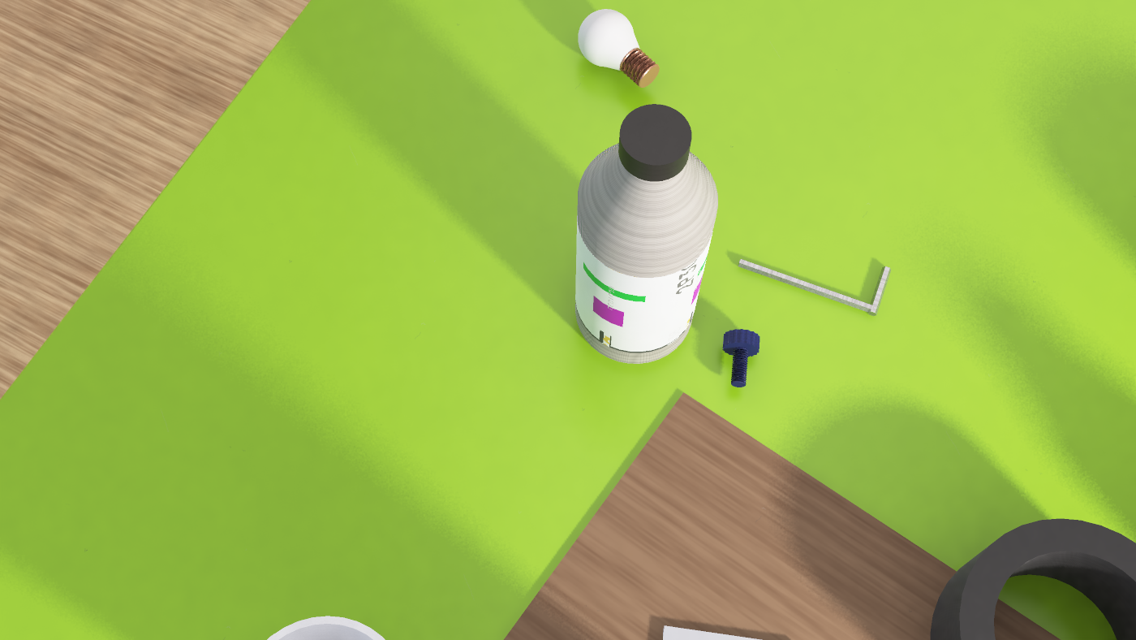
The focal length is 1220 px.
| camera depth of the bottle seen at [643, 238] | 0.54 metres |
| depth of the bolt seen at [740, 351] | 0.64 metres |
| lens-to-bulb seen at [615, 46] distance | 0.70 metres |
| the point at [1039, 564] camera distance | 0.58 metres |
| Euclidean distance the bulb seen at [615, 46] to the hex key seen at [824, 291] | 0.19 metres |
